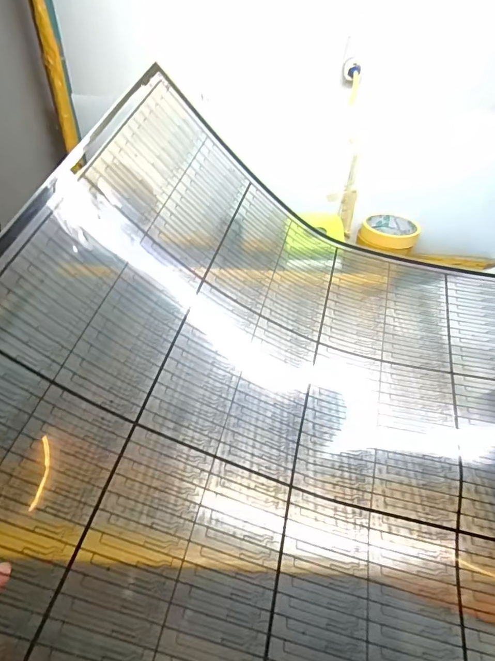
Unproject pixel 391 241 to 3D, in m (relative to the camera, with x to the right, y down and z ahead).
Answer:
(0.234, -0.145, 0.656)

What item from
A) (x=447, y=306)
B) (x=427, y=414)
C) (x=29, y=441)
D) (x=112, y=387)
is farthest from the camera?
(x=447, y=306)

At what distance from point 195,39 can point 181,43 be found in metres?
0.03

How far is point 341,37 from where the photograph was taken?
71.9cm

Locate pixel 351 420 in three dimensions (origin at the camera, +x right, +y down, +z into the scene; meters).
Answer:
(0.088, 0.076, 0.343)

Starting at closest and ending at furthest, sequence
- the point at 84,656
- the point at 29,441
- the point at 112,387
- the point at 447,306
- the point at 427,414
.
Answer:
1. the point at 84,656
2. the point at 29,441
3. the point at 112,387
4. the point at 427,414
5. the point at 447,306

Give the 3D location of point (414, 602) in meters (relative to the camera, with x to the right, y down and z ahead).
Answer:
(0.109, 0.177, 0.264)

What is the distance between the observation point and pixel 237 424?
12.17 inches

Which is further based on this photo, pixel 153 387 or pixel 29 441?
pixel 153 387

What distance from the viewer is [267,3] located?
0.73 meters

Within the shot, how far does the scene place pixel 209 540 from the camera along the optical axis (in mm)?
258

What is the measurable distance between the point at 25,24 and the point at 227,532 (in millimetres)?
808

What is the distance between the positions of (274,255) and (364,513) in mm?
248

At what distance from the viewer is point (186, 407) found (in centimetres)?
29.8

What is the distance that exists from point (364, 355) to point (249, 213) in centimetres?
18.0

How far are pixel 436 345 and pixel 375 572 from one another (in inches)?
8.34

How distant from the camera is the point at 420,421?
331mm

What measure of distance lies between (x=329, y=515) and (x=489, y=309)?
0.28 metres

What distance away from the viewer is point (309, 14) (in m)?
0.72

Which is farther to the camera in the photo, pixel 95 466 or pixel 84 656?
pixel 95 466

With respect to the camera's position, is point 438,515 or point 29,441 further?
point 438,515

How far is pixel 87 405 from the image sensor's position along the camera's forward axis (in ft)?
0.88

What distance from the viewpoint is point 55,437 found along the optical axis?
0.25 meters
